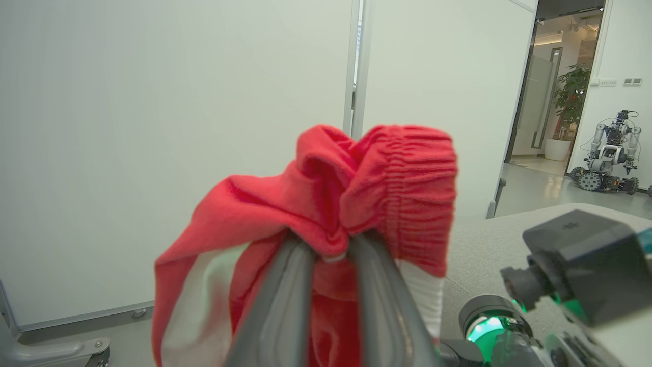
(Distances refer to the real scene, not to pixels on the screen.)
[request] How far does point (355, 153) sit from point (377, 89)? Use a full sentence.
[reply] The Euclidean distance from point (377, 89) to point (355, 153) measures 0.894 m.
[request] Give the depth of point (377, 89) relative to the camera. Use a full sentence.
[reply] Along the camera's viewing axis, point (377, 89) is 0.903 m out.
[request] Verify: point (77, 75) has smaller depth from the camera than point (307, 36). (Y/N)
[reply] Y
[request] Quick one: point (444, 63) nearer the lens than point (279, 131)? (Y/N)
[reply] N
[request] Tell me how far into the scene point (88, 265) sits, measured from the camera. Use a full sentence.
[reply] The camera is separated from point (88, 265) by 0.631 m.
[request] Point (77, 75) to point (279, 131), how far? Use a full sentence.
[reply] The direct distance between point (77, 75) and point (279, 131) works out to 0.491 m.
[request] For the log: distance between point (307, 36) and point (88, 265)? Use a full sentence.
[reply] Between point (307, 36) and point (88, 265), the distance is 0.883 m.
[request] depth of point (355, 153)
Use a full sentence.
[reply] In camera coordinates, point (355, 153) has a depth of 0.081 m.
